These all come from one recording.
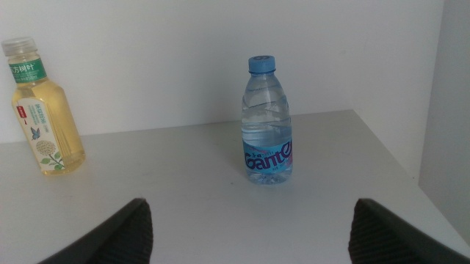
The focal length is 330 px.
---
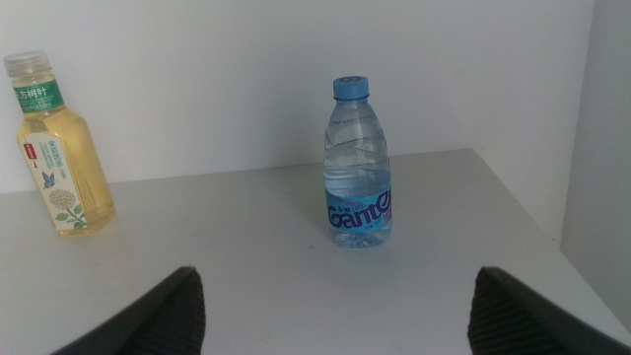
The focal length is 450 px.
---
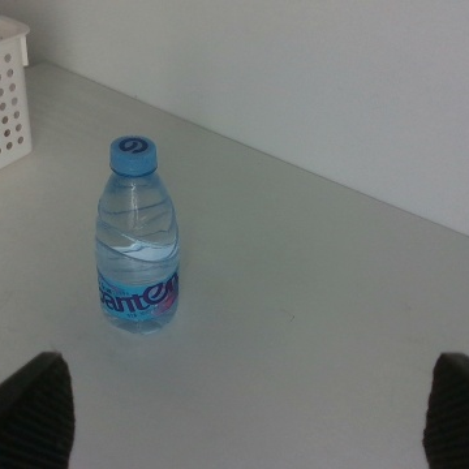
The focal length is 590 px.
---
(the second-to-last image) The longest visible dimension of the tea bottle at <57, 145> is 0.20 m.
